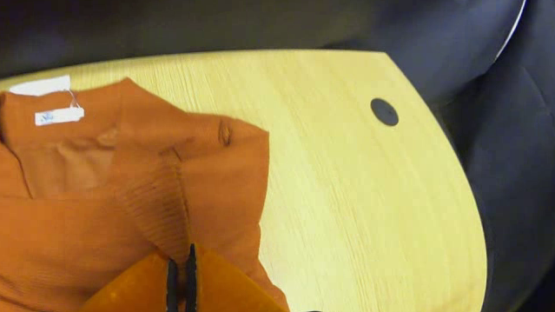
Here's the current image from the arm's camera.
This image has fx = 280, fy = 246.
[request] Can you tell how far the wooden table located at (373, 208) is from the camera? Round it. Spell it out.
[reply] thirty-one centimetres
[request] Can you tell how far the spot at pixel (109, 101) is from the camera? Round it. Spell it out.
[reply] twenty-three centimetres
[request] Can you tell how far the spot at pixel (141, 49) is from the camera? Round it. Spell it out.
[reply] twenty-six centimetres
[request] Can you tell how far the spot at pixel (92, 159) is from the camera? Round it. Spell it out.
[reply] twenty-one centimetres
